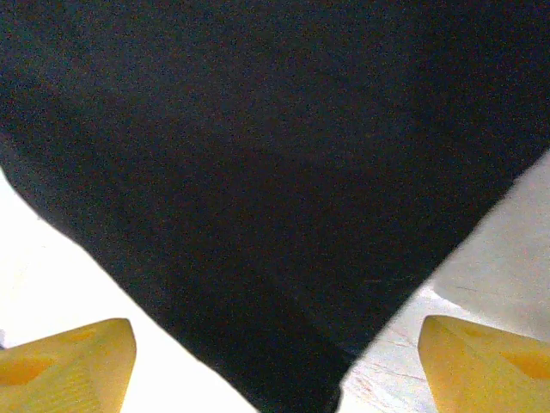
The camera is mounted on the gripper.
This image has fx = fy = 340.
From the end effector fingertips to the cloth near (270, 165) it is 0.062 meters.
